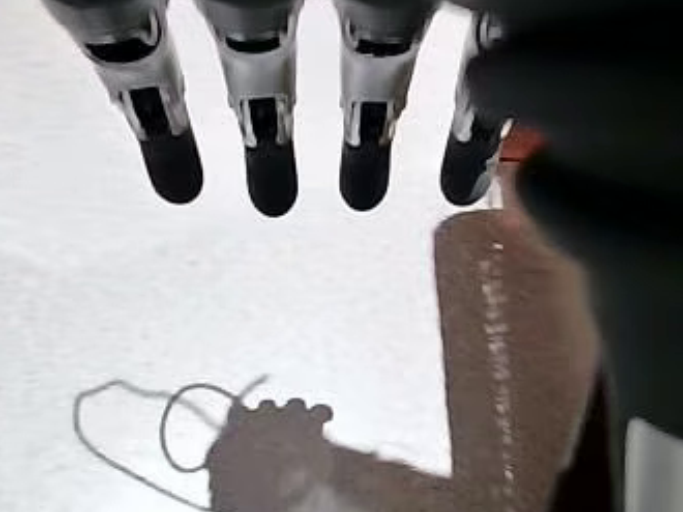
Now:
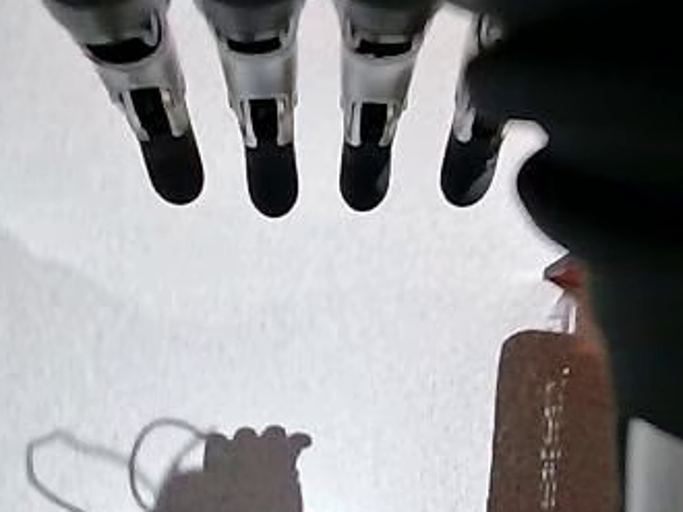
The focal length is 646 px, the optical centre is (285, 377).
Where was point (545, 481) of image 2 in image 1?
[495, 354]
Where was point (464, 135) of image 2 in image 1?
on the gripper
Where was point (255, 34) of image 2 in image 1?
on the gripper
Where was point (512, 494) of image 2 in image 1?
[464, 371]
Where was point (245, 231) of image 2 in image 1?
hidden
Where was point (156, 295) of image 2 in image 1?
[79, 251]
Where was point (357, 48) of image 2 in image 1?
on the gripper
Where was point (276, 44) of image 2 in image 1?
on the gripper
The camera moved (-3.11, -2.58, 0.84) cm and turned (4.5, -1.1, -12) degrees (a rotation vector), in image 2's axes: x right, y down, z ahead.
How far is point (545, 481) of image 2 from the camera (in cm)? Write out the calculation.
Same point in image 1: (495, 354)
Lens distortion: small
Without the rotation = (495, 354) rotated by (-4.5, 1.1, 12) degrees = (504, 450)
Disparity in x = 504 - 545 = -41 px
Pixels from centre = 504 - 285 = 219 px
Depth = (focal length × move right - pixels from centre × move ahead) / disparity = (646 × (-3.11) - 219 × 0.84) / (-41) = (-2009.06 - 183.96) / (-41) = -2193.02 / (-41) = 53.5 cm
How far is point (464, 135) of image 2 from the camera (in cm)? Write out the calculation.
Same point in image 1: it moves with the camera, so can't triangulate
Estimated depth ≈ 16.3 cm
